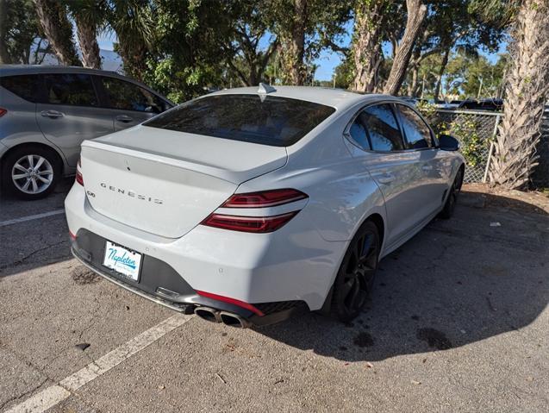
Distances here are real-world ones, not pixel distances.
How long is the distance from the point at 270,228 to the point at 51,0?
35.8ft

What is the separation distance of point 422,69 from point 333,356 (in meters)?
59.2

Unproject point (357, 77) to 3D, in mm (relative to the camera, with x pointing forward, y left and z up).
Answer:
(8242, -1680, 2625)

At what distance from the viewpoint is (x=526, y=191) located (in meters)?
7.24

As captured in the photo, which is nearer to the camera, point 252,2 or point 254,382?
point 254,382

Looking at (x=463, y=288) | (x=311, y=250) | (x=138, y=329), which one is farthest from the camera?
(x=463, y=288)

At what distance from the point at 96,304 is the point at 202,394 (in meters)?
1.25

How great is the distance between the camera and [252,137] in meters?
2.62

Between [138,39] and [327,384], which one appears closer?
[327,384]

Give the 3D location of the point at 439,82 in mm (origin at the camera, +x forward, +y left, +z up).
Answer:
(33719, -13746, 10310)

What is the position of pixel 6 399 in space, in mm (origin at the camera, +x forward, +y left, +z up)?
(2107, 1392, -1002)

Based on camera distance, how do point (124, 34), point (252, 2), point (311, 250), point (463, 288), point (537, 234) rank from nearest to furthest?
point (311, 250), point (463, 288), point (537, 234), point (124, 34), point (252, 2)

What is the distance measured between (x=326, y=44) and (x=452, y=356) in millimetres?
14794

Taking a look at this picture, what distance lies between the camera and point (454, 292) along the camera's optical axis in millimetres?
3537

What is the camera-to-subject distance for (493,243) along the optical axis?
4812mm

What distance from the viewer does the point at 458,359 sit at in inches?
105

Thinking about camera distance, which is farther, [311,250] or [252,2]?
[252,2]

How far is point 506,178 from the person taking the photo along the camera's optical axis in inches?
283

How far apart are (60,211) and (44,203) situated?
1.46ft

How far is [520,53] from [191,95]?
7181 millimetres

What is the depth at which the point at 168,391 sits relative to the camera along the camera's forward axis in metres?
2.24

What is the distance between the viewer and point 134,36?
9.57 metres

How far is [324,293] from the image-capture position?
97.4 inches
